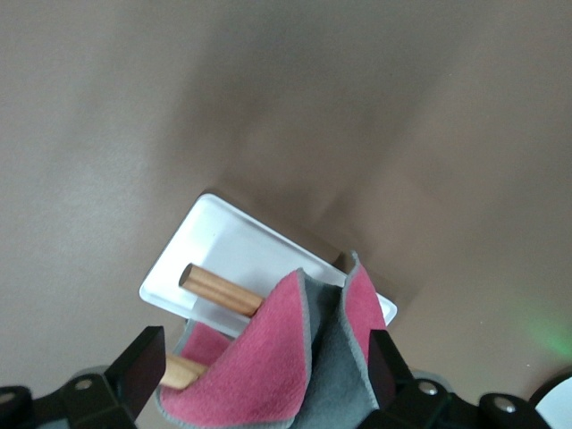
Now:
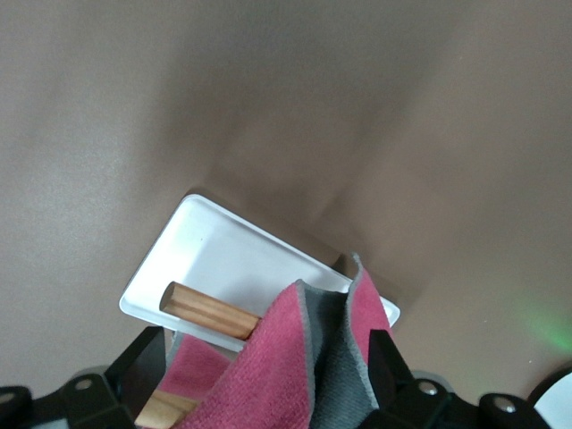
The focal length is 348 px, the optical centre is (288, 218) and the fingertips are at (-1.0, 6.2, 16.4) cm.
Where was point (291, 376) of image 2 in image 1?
[291, 349]
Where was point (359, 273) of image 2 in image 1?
[356, 267]
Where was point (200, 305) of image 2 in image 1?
[213, 283]
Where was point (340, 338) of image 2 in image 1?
[335, 319]
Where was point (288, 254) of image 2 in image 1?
[292, 251]
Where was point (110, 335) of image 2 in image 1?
[129, 321]
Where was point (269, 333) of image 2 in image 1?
[272, 311]
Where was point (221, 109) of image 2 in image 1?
[233, 119]
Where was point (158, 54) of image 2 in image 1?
[180, 71]
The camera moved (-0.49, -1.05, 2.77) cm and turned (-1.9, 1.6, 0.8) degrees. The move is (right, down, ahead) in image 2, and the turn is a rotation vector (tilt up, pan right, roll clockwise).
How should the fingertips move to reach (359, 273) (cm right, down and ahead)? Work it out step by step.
Same point in image 1: (356, 267)
Lens distortion: small
Corrected for the turn = (356, 267) rotated by (1.9, -1.6, -0.8) degrees = (346, 254)
Disparity in y = 254 - 273 = -19 px
Pixels from centre = 254 - 218 = 36 px
Depth = (focal length * move down - pixels from centre * move ahead) / disparity = (348 * (-1.05) - 36 * 2.77) / (-19) = (-365.4 - 99.72) / (-19) = -465.12 / (-19) = 24.5 cm
Right of the camera = (x - centre x) * depth / focal length = (359 - 288) * 24.5 / 348 = 5.0 cm
Down from the camera = (y - centre y) * depth / focal length = (273 - 218) * 24.5 / 348 = 3.9 cm
Offset = (right, down, depth) - fingertips = (5.0, 3.9, 24.5) - (-1.0, 6.2, 16.4) = (6.0, -2.3, 8.1) cm
Between the fingers? no
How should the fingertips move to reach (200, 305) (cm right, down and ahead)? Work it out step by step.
Same point in image 1: (213, 283)
Lens distortion: small
Corrected for the turn = (213, 283) rotated by (1.9, -1.6, -0.8) degrees = (204, 273)
Disparity in y = 273 - 305 = -32 px
Pixels from centre = 273 - 218 = 55 px
Depth = (focal length * move down - pixels from centre * move ahead) / disparity = (348 * (-1.05) - 55 * 2.77) / (-32) = (-365.4 - 152.35) / (-32) = -517.75 / (-32) = 16.2 cm
Right of the camera = (x - centre x) * depth / focal length = (200 - 288) * 16.2 / 348 = -4.1 cm
Down from the camera = (y - centre y) * depth / focal length = (305 - 218) * 16.2 / 348 = 4.0 cm
Offset = (right, down, depth) - fingertips = (-4.1, 4.0, 16.2) - (-1.0, 6.2, 16.4) = (-3.1, -2.2, -0.2) cm
Between the fingers? no
